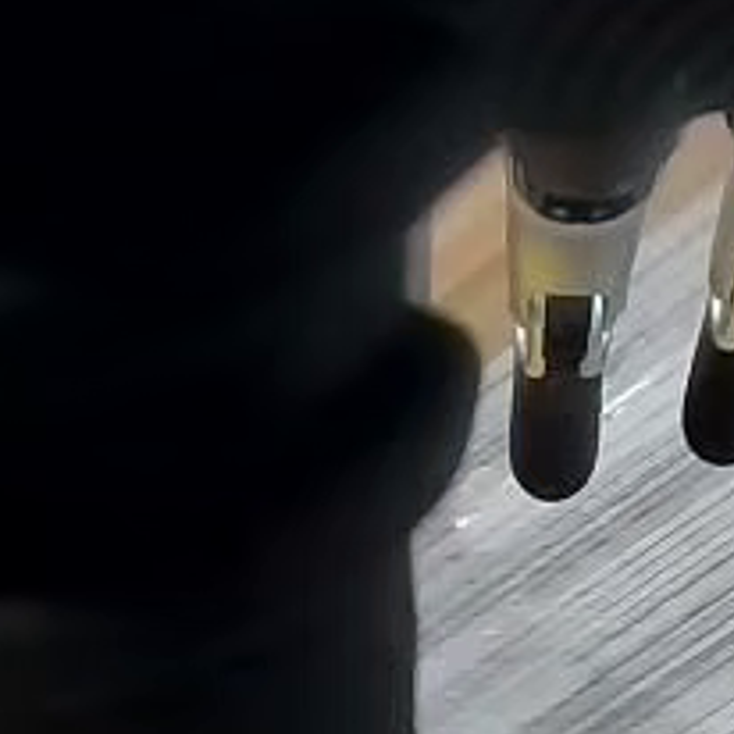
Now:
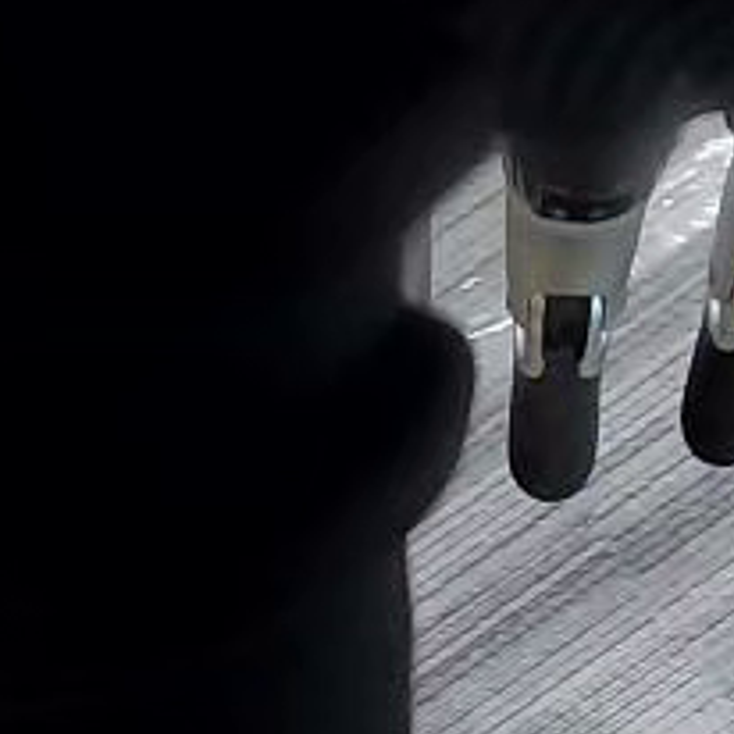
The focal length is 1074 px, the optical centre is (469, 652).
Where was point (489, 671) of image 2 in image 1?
out of view
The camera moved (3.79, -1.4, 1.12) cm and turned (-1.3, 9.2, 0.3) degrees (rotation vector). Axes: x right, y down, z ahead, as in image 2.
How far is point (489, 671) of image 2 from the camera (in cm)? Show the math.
Match in image 1: out of view, so can't triangulate
Depth by eye: about 54.7 cm
